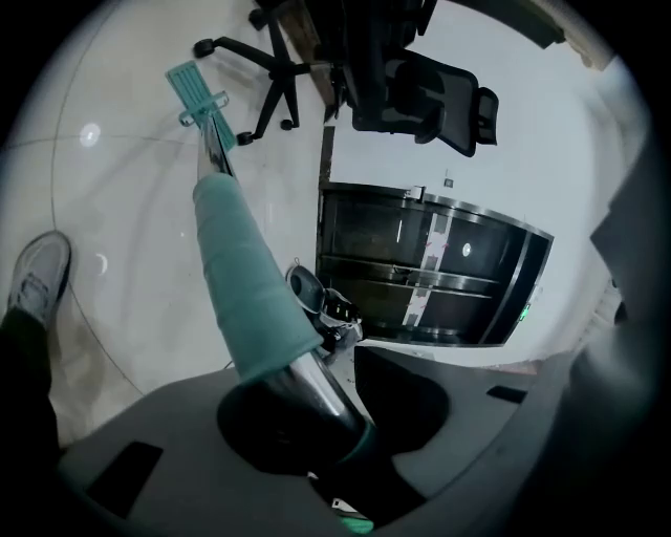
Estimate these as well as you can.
Estimate the distance that separates the spot at (451, 143) and the spot at (306, 184). [m]
1.0 m
For my depth test, please say which of the spot at (451, 143) and the spot at (198, 338) is the farther object.
the spot at (451, 143)
How much depth separates the spot at (306, 184) from the spot at (347, 381) (m)?
0.3 m
Which is nearer to us in this shot, the spot at (294, 197) or the spot at (408, 224)?
the spot at (294, 197)
How much distance separates the camera from the spot at (343, 366) (m)?
1.7 m
Length of the straight line joining the spot at (347, 381) and the spot at (408, 224) (m)?
1.8 m
